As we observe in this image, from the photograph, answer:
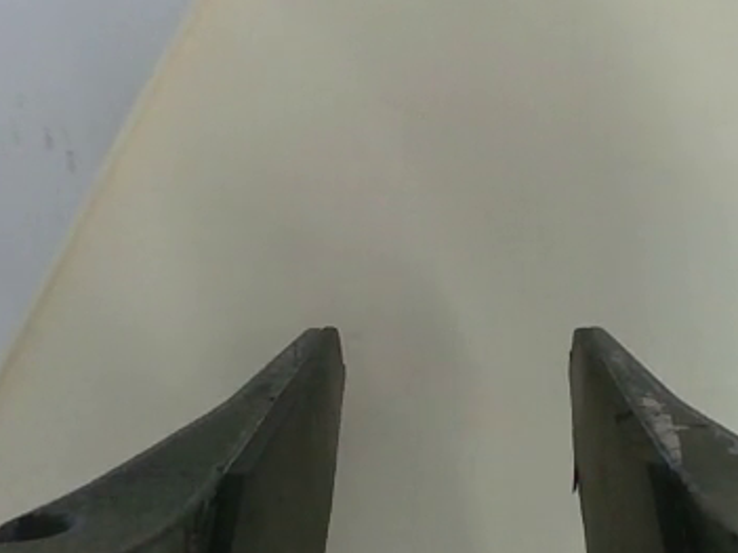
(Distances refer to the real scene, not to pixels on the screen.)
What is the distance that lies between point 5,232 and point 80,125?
6.1 centimetres

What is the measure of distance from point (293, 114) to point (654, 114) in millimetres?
80

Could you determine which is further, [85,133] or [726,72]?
[85,133]

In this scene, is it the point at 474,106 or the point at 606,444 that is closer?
the point at 606,444

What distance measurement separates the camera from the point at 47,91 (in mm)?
450

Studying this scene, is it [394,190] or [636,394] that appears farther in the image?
[394,190]

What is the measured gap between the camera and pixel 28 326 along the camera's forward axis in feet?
0.635

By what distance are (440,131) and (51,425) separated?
10.0 cm

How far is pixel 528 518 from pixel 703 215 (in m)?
0.075

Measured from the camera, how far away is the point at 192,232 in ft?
0.640

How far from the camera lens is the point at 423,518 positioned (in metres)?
0.183

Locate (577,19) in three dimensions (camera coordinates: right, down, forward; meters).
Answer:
(0.048, -0.059, 0.202)

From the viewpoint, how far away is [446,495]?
0.184 metres

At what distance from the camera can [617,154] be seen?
196 millimetres

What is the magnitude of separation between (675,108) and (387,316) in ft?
0.262

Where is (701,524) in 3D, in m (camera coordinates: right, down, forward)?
(0.026, 0.020, 0.070)

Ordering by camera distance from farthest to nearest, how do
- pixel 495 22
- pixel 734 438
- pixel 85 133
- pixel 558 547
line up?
pixel 85 133 > pixel 495 22 > pixel 558 547 > pixel 734 438

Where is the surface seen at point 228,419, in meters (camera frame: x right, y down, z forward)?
(-0.015, 0.016, 0.105)

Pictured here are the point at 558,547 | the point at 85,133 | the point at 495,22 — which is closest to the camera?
the point at 558,547

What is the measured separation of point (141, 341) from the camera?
19.1cm

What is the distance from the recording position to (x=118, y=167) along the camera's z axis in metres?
0.200

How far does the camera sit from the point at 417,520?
183 mm
